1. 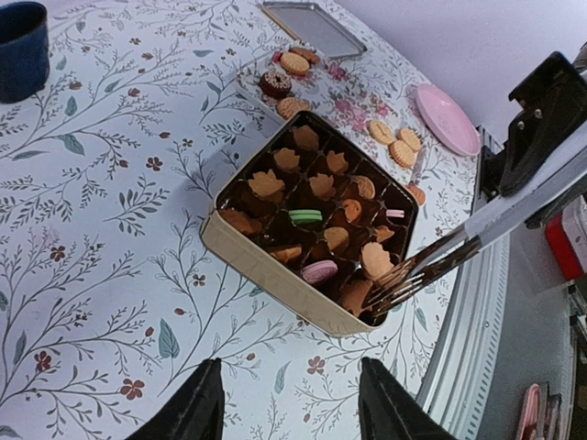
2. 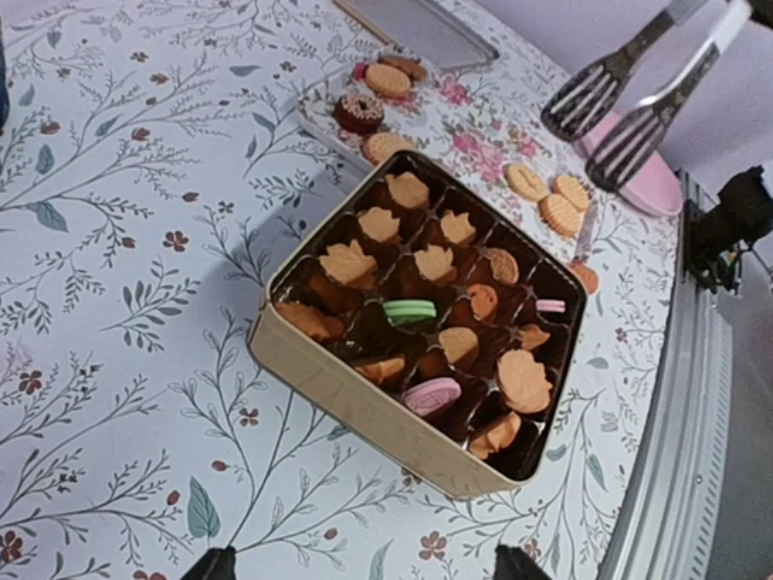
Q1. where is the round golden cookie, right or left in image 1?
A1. right

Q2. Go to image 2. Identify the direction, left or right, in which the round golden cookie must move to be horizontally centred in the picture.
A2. left

